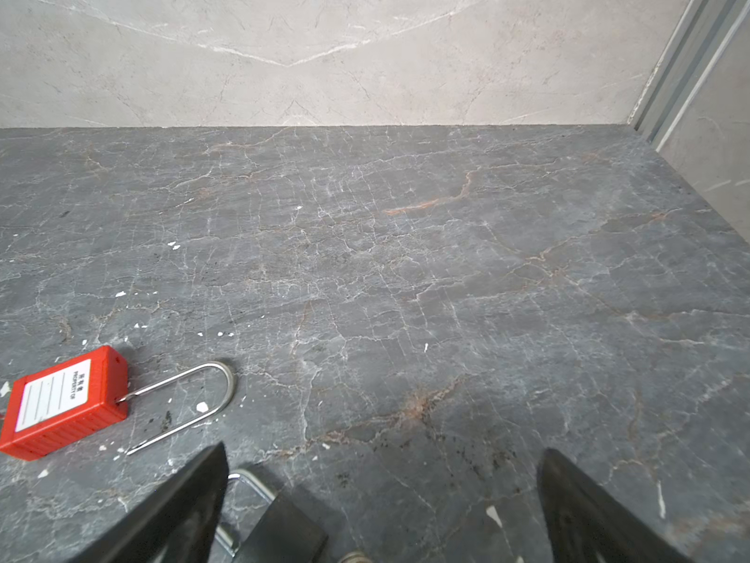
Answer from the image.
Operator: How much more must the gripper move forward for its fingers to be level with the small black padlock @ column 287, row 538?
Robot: 14 mm
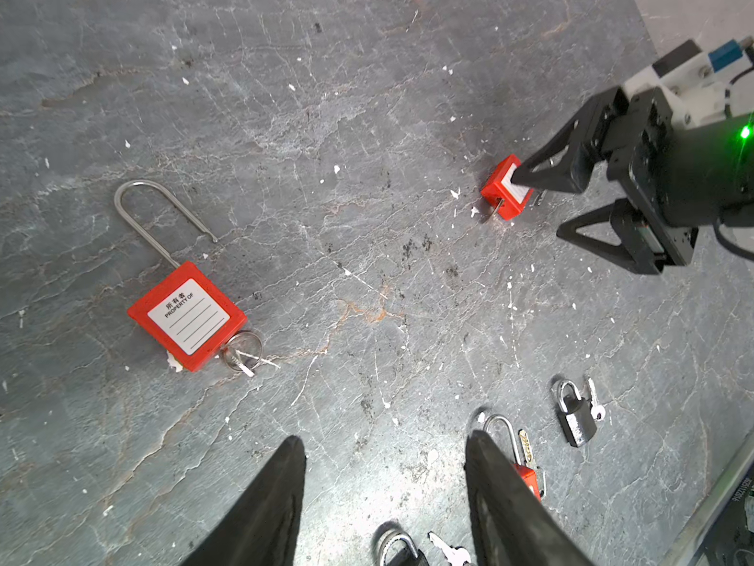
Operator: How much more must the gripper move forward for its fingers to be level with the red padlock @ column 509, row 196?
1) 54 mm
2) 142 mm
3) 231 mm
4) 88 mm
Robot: 3
